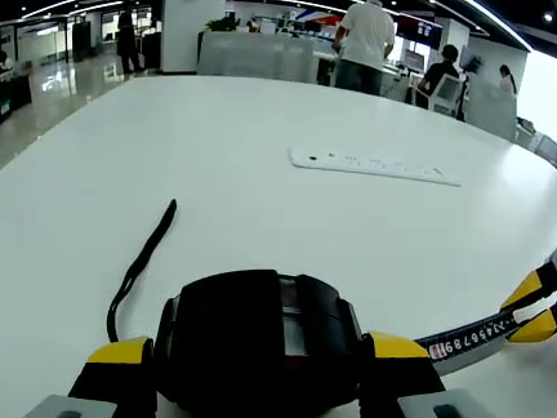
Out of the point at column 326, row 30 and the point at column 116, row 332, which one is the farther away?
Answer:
the point at column 326, row 30
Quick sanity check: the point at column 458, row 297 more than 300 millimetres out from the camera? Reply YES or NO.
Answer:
NO
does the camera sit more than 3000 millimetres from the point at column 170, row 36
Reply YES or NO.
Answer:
YES
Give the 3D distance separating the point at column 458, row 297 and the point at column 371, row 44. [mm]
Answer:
about 2883 millimetres
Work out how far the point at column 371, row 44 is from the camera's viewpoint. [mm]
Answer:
about 2329 millimetres
